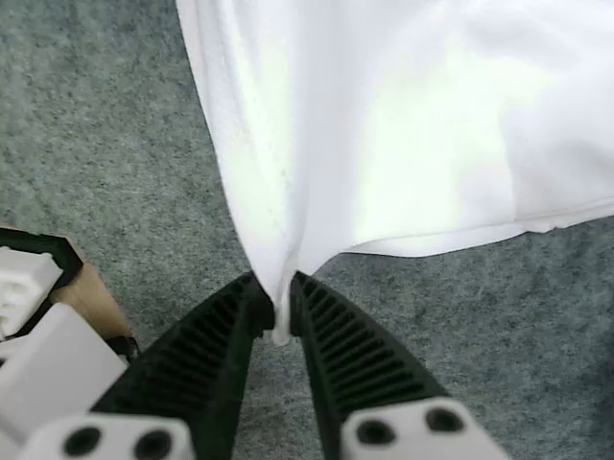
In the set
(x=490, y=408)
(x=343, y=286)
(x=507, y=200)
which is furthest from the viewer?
(x=490, y=408)

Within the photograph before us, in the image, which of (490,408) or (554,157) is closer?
(554,157)

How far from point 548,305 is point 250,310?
12.7cm

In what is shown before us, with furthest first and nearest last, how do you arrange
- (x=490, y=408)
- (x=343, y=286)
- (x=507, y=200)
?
(x=490, y=408) → (x=343, y=286) → (x=507, y=200)

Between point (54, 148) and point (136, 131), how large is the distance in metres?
0.030

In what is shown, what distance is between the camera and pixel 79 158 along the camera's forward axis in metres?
0.152

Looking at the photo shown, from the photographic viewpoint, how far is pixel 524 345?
185 mm

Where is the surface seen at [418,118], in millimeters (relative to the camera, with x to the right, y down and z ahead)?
(37, -34, 139)

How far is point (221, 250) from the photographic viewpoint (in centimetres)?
16.7

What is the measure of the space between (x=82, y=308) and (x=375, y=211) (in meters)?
0.127

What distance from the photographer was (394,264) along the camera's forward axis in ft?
0.554

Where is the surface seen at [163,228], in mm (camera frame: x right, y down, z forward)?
(-52, 2, 163)

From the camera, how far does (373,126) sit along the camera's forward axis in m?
0.140

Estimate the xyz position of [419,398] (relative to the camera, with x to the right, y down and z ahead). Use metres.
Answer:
(0.022, 0.033, 0.083)

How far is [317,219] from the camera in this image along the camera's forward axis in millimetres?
147

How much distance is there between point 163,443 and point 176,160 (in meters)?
0.100

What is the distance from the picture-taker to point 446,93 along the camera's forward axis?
137 millimetres

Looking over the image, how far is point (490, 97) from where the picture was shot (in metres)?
0.139

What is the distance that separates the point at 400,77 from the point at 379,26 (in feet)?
0.053

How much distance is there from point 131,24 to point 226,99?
1.41 inches

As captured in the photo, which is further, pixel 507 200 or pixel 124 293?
pixel 124 293

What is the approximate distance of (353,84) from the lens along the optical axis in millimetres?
135

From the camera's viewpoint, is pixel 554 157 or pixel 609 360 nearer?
pixel 554 157
